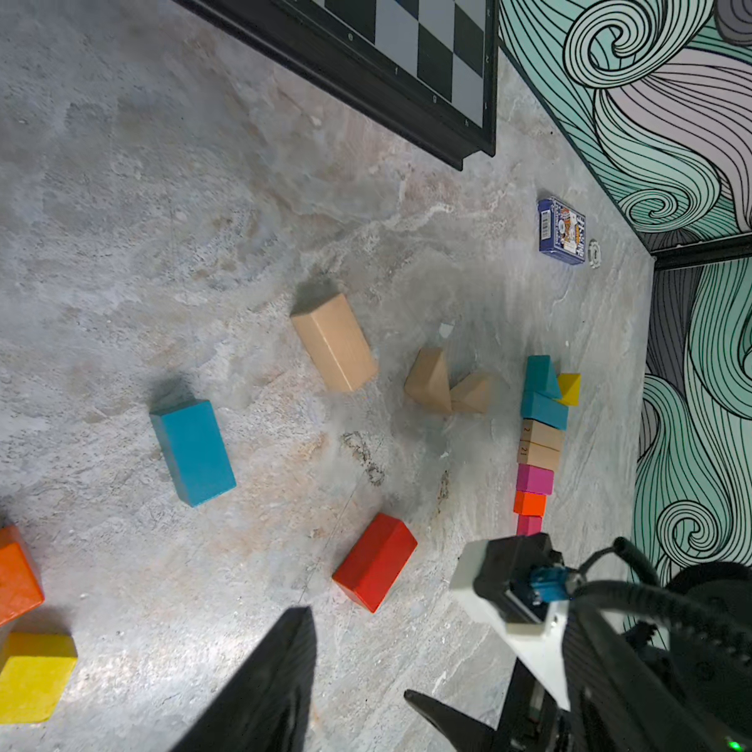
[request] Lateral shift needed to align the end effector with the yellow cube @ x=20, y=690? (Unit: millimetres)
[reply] left by 178 millimetres
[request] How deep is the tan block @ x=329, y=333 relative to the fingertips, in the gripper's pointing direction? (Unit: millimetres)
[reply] 202 millimetres
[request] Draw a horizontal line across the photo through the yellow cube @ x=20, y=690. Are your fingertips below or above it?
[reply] above
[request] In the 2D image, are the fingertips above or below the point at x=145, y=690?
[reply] above
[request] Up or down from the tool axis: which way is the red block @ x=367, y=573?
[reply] down
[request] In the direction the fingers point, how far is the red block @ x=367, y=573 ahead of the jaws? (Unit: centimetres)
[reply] 15.4 centimetres
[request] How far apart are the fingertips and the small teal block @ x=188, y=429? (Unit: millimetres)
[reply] 187 millimetres
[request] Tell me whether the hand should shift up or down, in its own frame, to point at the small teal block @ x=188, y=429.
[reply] down
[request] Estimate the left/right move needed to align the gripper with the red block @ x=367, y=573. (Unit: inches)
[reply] left by 2.0 inches
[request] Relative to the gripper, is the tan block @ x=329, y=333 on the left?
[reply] yes
